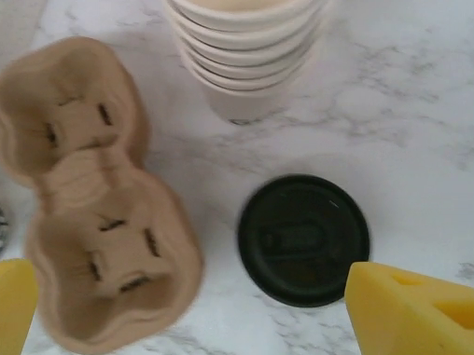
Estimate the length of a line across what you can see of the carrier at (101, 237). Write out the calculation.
Real size ≈ 21.3 cm
Opposite edges: (28, 53), (141, 338)
Size in pixels = √((141 - 28)² + (338 - 53)²) = 307 px
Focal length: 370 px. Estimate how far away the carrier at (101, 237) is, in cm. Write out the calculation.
Depth = focal length · real size / size in pixels = 370 · 21.3 / 307 = 25.7 cm
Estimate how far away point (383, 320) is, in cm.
7.8
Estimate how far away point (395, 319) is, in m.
0.073
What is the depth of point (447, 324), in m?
0.062
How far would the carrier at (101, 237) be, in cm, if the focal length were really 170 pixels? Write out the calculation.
Depth = focal length · real size / size in pixels = 170 · 21.3 / 307 = 11.8 cm
